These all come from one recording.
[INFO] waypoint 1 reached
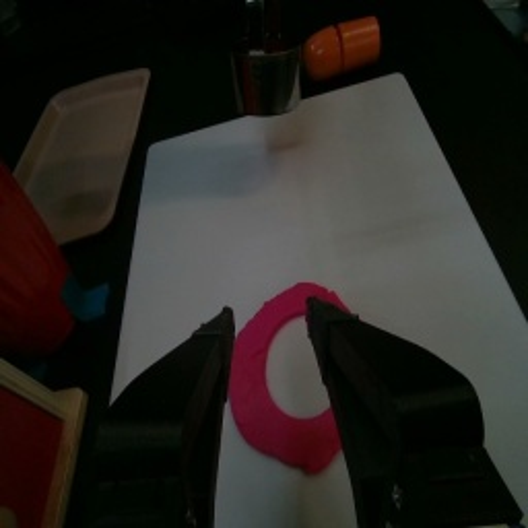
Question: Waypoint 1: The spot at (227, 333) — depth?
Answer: The depth is 5.1 in.

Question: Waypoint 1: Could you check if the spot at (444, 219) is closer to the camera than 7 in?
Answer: nope

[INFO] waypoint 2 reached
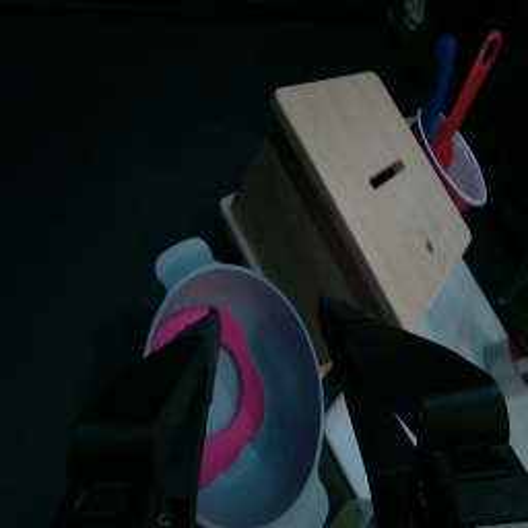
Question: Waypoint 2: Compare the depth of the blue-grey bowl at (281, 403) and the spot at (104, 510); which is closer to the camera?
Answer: The spot at (104, 510), by the look of it.

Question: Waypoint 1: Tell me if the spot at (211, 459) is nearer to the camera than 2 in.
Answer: nope

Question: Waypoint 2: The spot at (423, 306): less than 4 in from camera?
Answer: nope

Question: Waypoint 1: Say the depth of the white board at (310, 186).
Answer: It's 11.4 in away.

